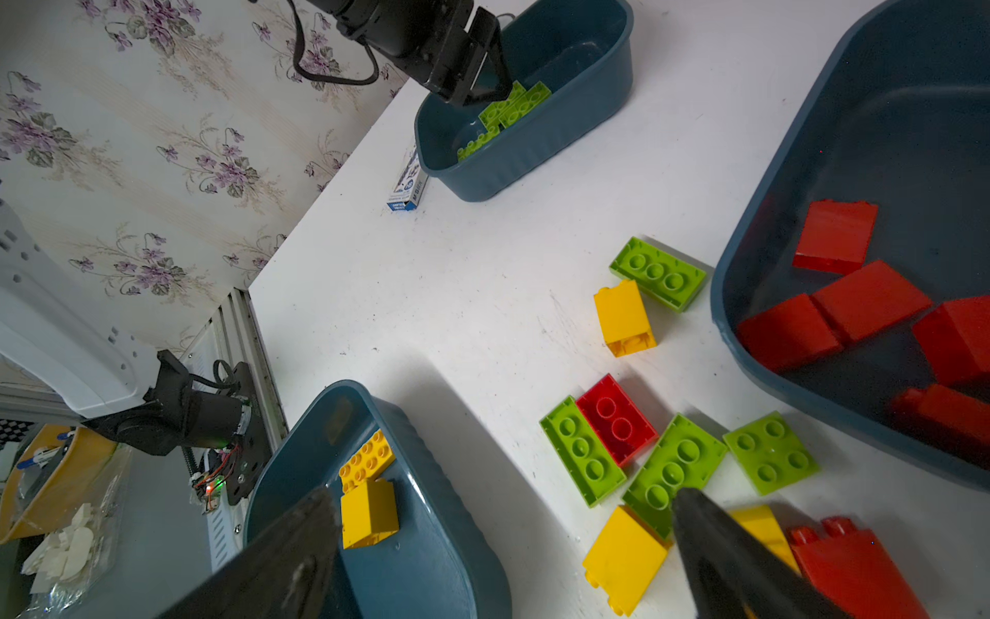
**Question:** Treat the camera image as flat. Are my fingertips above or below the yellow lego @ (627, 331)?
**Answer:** below

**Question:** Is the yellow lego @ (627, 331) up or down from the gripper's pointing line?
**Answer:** down

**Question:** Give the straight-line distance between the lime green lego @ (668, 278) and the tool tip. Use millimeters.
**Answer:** 220 mm

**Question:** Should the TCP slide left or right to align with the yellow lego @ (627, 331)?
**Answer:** right

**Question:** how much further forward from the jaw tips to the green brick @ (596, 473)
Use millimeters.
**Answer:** 102 mm

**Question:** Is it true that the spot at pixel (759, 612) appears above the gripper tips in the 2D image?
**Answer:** no

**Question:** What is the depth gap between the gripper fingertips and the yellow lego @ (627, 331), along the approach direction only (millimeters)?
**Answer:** 144 mm

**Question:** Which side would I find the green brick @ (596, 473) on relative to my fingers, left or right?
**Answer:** right

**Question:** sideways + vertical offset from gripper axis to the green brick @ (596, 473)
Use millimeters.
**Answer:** right by 67 mm, down by 115 mm

